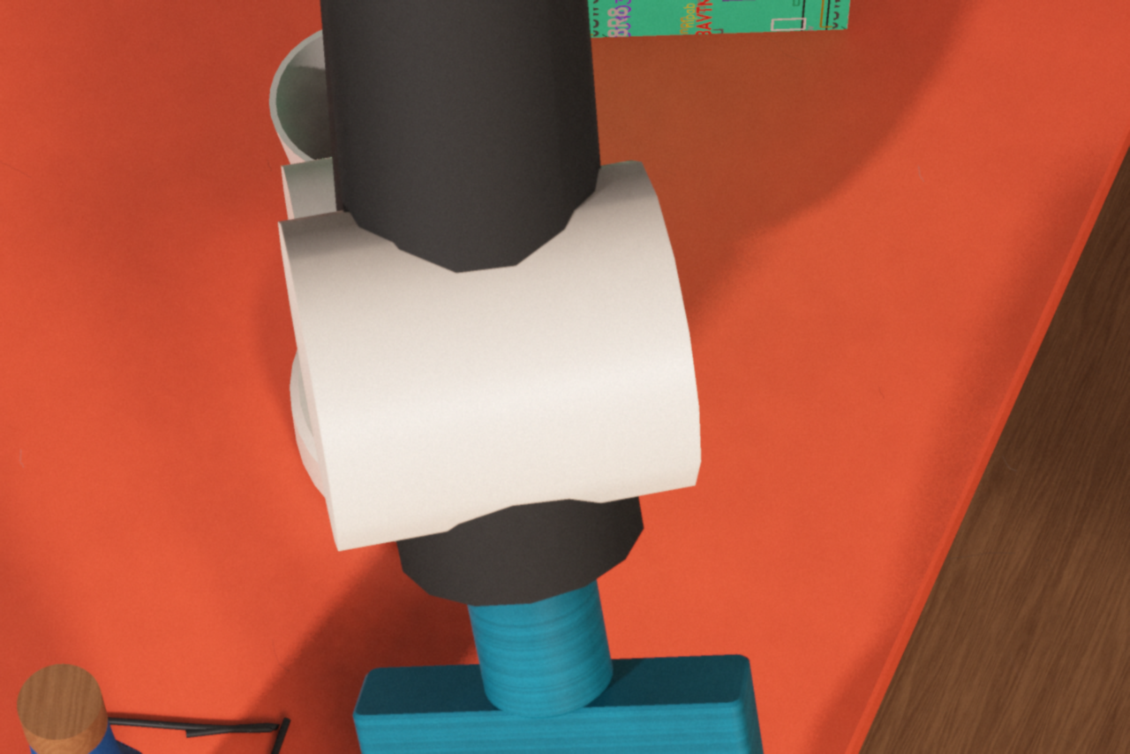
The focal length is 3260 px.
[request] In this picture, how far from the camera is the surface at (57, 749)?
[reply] approximately 1.15 metres
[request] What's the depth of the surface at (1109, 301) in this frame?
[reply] approximately 2.29 metres
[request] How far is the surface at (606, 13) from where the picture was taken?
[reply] approximately 1.58 metres
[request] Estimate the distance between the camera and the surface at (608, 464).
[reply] approximately 1.01 metres
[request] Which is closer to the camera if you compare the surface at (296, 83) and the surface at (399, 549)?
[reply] the surface at (399, 549)
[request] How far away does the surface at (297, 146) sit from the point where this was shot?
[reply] approximately 1.51 metres
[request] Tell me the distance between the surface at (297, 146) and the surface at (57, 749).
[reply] approximately 0.44 metres
